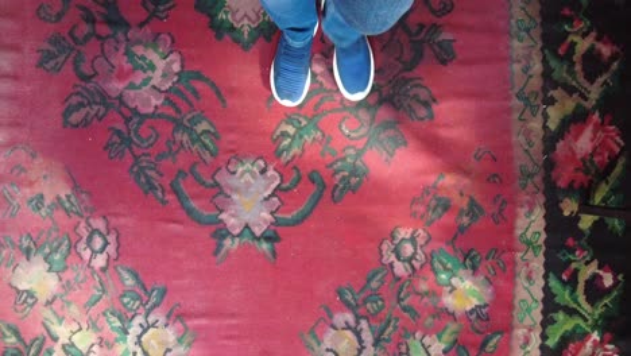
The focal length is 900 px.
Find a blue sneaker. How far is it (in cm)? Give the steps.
Pixel: (291, 72)
Edges: (286, 105), (316, 27)
Size in the image = sqrt((316 - 286)**2 + (105 - 27)**2) = 84 px
Real size ~ 21.5 cm
Depth = focal length * real size / size in the image = 900 * 21.5 / 84 = 230.4 cm
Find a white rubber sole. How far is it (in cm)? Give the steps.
Pixel: (306, 84)
Edges: (282, 104), (318, 22)
Size in the image = sqrt((318 - 282)**2 + (104 - 22)**2) = 90 px
Real size ~ 23.6 cm
Depth = focal length * real size / size in the image = 900 * 23.6 / 90 = 236.0 cm
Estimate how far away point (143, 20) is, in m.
2.392
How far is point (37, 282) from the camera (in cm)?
232.8
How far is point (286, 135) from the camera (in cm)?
237.0
